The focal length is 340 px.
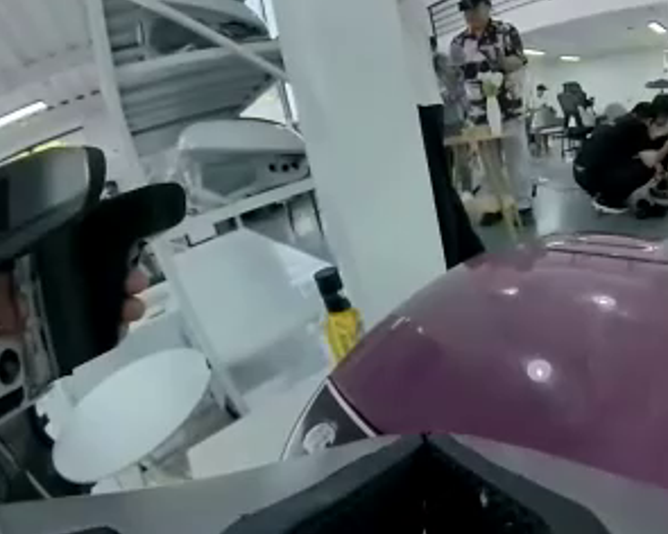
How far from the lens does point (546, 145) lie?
459.3 centimetres

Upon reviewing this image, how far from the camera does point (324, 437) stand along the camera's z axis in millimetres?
166

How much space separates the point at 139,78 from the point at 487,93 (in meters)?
1.63

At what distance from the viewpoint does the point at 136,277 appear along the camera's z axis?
207 mm

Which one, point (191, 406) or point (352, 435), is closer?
point (352, 435)

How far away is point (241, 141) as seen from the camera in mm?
956

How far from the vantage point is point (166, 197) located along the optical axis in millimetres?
194

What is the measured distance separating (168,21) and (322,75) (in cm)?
46.2

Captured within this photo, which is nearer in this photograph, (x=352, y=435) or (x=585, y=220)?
(x=352, y=435)

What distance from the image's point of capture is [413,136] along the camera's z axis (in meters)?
0.86

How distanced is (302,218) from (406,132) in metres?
3.39

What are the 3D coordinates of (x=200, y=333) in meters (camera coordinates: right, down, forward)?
(-0.368, 0.179, 0.939)

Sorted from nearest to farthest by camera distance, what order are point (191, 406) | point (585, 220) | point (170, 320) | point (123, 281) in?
point (123, 281) → point (191, 406) → point (170, 320) → point (585, 220)

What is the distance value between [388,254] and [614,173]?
80.60 inches

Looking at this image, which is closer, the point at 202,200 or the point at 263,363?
the point at 202,200

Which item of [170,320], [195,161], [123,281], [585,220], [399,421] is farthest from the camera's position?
[585,220]

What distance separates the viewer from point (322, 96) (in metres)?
0.78

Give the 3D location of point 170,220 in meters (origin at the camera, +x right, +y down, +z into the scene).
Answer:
(-0.094, -0.026, 0.197)

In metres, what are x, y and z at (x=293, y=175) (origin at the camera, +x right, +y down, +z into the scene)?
(-0.133, -0.286, 1.080)

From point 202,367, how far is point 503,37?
91.67 inches

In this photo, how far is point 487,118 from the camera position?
175.5cm

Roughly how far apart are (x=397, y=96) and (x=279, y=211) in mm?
3589

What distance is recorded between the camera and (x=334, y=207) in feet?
3.02
